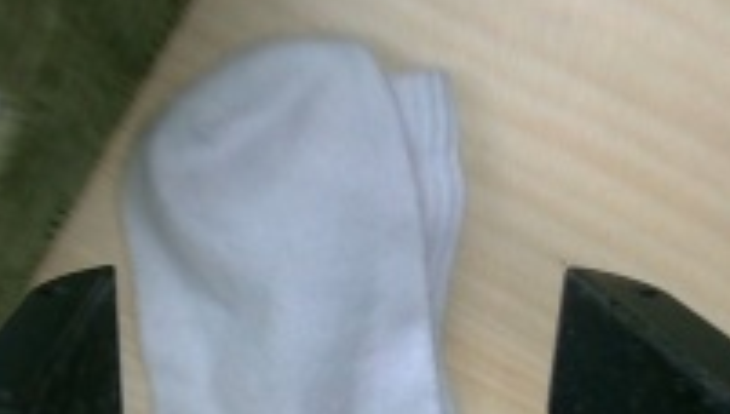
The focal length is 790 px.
distance from camera to pixel (259, 375)?
[A] 121 millimeters
[B] 198 millimeters
Answer:
[B] 198 millimeters
distance from camera to pixel (19, 96)?
[A] 128 millimeters
[B] 251 millimeters
Answer:
[A] 128 millimeters
distance from camera to pixel (688, 375)?
[A] 319 millimeters
[B] 649 millimeters
[C] 156 millimeters
[D] 77 millimeters
Answer:
[D] 77 millimeters
distance from camera to pixel (27, 212)?
[A] 332 millimeters
[B] 35 millimeters
[C] 74 millimeters
[D] 157 millimeters
Answer:
[D] 157 millimeters
distance from camera to pixel (539, 364)?
[A] 40 millimeters
[B] 120 millimeters
[C] 69 millimeters
[D] 206 millimeters
Answer:
[D] 206 millimeters
distance from camera to pixel (575, 150)?
[A] 300 millimeters
[B] 209 millimeters
[C] 102 millimeters
[D] 146 millimeters
Answer:
[B] 209 millimeters
Distance from pixel (688, 375) to pixel (539, 364)?
[A] 133 millimeters
[B] 193 millimeters
Answer:
[A] 133 millimeters
Estimate the real-world distance between pixel (259, 375) and pixel (575, 150).
[A] 335 millimeters
[B] 98 millimeters
[C] 182 millimeters
Answer:
[B] 98 millimeters
